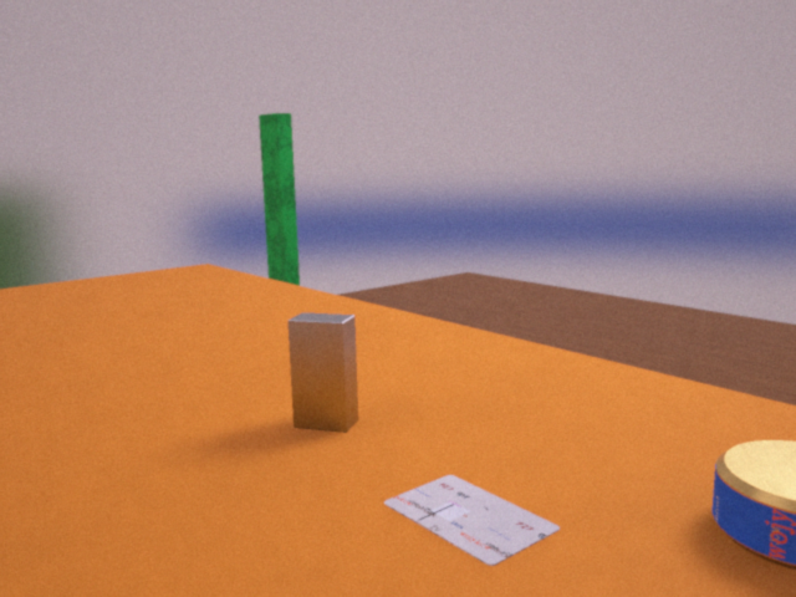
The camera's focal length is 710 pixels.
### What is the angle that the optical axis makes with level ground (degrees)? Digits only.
12

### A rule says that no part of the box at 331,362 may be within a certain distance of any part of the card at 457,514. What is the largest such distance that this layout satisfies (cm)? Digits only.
9.9

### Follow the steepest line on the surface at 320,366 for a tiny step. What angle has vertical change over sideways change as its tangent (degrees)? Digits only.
90

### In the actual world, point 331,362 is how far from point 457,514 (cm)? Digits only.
15.6

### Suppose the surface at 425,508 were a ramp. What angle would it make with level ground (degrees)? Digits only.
0

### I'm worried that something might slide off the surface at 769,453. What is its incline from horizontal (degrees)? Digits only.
0

